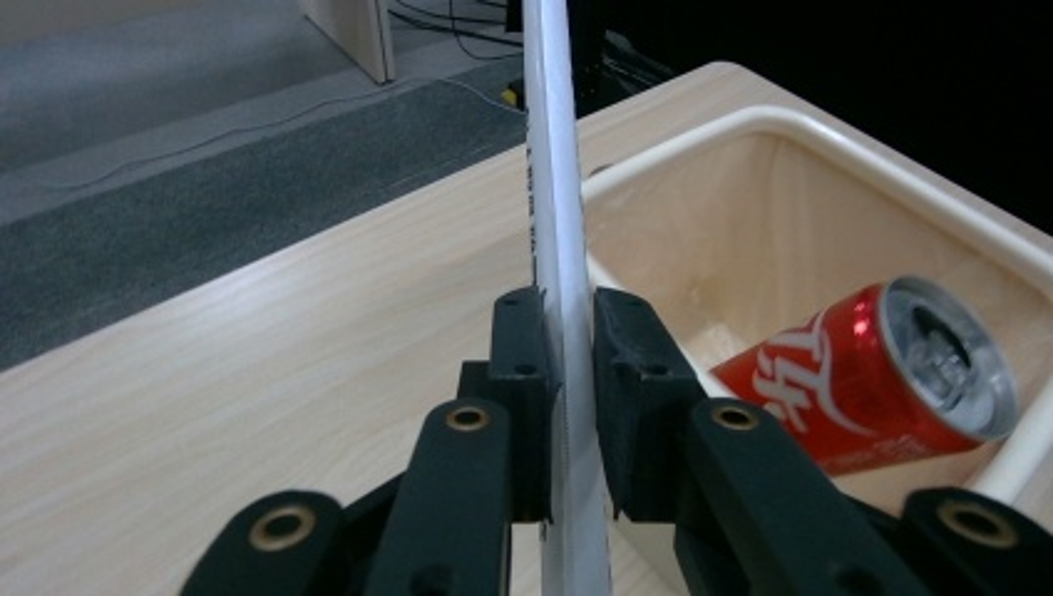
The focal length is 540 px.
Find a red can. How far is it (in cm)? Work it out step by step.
Position in the image: (882, 381)
Opposite edges: (828, 309), (909, 460)
Size in the image = √((909 − 828)² + (460 − 309)²) = 171 px
True size ≈ 4.9 cm
Distance from the camera = focal length × true size / size in the image = 540 × 4.9 / 171 = 15.5 cm
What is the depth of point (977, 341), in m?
0.157
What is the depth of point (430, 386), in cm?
31.7
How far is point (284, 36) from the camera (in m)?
1.813
